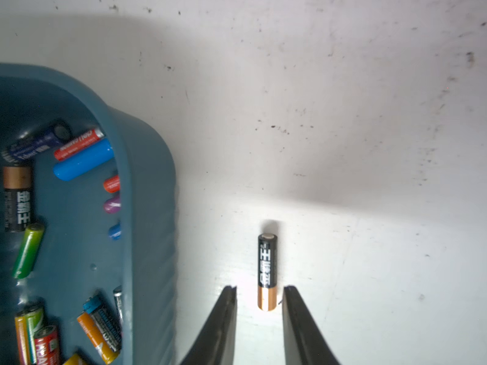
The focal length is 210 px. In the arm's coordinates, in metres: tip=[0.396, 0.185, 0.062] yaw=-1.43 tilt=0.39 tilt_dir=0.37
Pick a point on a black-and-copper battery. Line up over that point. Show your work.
Black-and-copper battery: pixel (267, 239)
Going straight down, the gripper lands at: (262, 255)
Error right in the picture ≈ 0.004 m
Error up in the picture ≈ 0.011 m
Picture right, in the arm's axes = (cos(yaw), sin(yaw)) = (cos(-1.43), sin(-1.43)) = (0.140, -0.990)
Picture up, in the arm's axes = (-sin(yaw), cos(yaw)) = (0.990, 0.140)
Move = error right * picture right + error up * picture up = 0.004 * (0.140, -0.990) + 0.011 * (0.990, 0.140) = (0.011, -0.002) m
Target = tip + move = (0.396, 0.185) + (0.011, -0.002) = (0.407, 0.183) m
Distance to move = sqrt(0.011^2 + (-0.002)^2) = 0.011 m
Already lined up (within 0.02 m)? 0.011 < 0.02, so yes
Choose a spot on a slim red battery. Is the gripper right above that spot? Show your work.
Slim red battery: pixel (92, 136)
Going straight down, the gripper lands at: (262, 255)
Error right in the picture ≈ -0.122 m
Error up in the picture ≈ 0.075 m
Picture right, in the arm's axes = (cos(yaw), sin(yaw)) = (cos(-1.43), sin(-1.43)) = (0.140, -0.990)
Picture up, in the arm's axes = (-sin(yaw), cos(yaw)) = (0.990, 0.140)
Move = error right * picture right + error up * picture up = -0.122 * (0.140, -0.990) + 0.075 * (0.990, 0.140) = (0.057, 0.131) m
Target = tip + move = (0.396, 0.185) + (0.057, 0.131) = (0.453, 0.316) m
Distance to move = sqrt(0.057^2 + 0.131^2) = 0.143 m
Lined up (within 0.02 m)? 0.143 >= 0.02, so no
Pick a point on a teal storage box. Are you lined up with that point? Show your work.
Teal storage box: pixel (14, 98)
Going straight down, the gripper lands at: (262, 255)
Error right in the picture ≈ -0.148 m
Error up in the picture ≈ 0.094 m
Picture right, in the arm's axes = (cos(yaw), sin(yaw)) = (cos(-1.43), sin(-1.43)) = (0.140, -0.990)
Picture up, in the arm's axes = (-sin(yaw), cos(yaw)) = (0.990, 0.140)
Move = error right * picture right + error up * picture up = -0.148 * (0.140, -0.990) + 0.094 * (0.990, 0.140) = (0.072, 0.160) m
Target = tip + move = (0.396, 0.185) + (0.072, 0.160) = (0.468, 0.345) m
Distance to move = sqrt(0.072^2 + 0.160^2) = 0.175 m
Lined up (within 0.02 m)? 0.175 >= 0.02, so no
